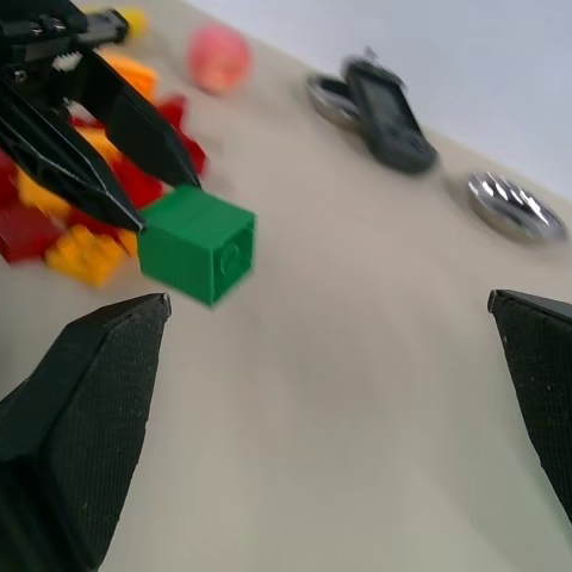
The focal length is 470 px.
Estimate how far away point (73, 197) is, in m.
0.171
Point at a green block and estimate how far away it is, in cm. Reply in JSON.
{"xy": [198, 238], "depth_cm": 18.2}
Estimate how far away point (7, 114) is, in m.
0.160
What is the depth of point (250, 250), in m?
0.211
